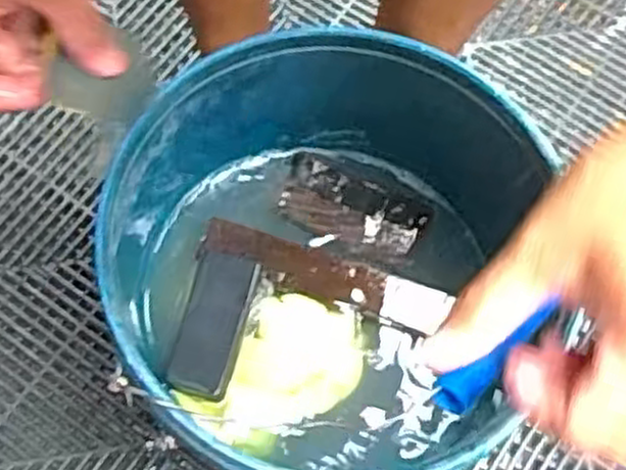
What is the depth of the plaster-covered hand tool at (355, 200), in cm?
67.5
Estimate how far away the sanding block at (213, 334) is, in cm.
61.7
